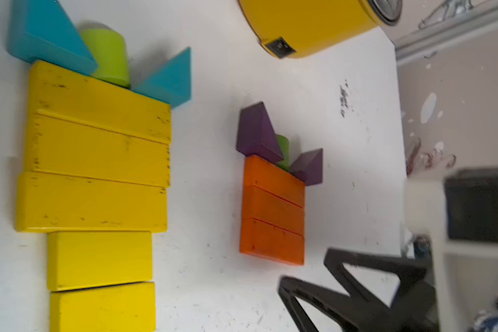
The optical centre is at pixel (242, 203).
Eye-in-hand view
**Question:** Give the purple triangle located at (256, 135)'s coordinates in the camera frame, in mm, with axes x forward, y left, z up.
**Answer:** [318, -13, 56]

